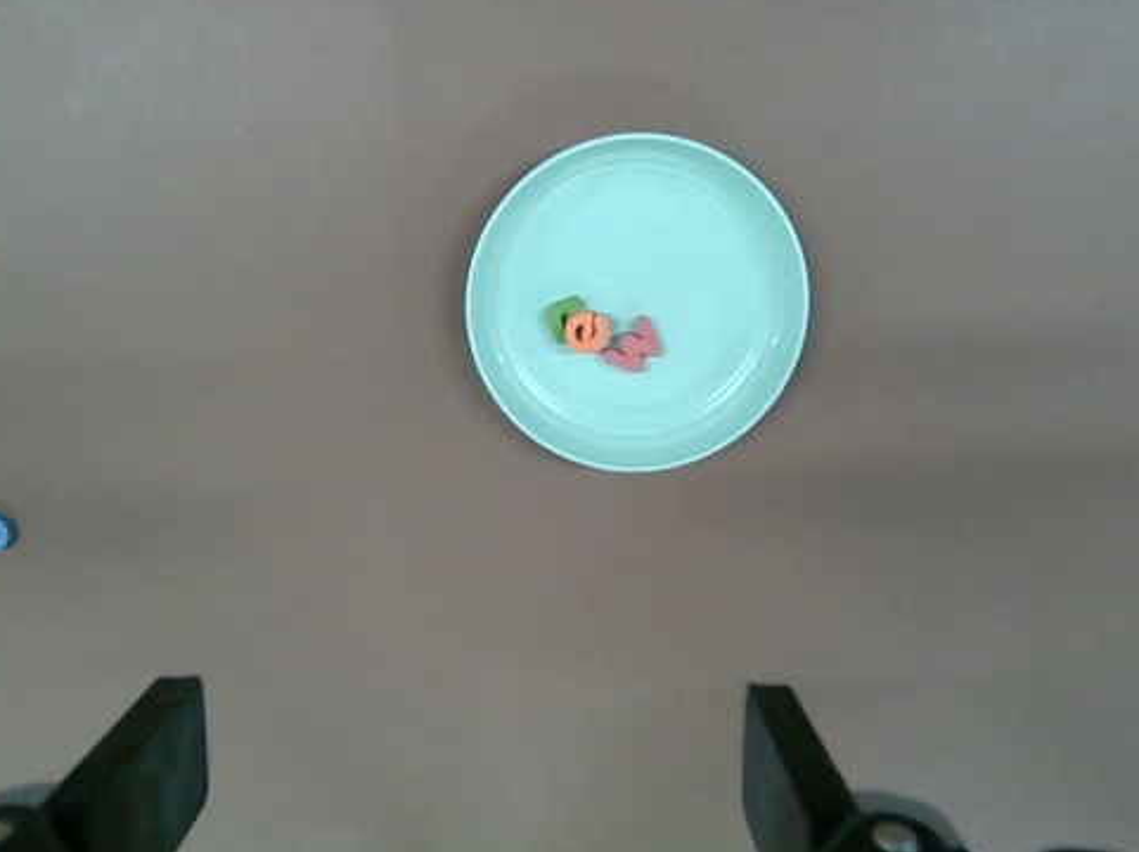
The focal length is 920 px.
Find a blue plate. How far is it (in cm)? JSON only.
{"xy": [650, 226], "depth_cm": 53.6}
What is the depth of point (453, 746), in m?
0.628
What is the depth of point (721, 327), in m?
0.549
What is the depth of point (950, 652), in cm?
60.2
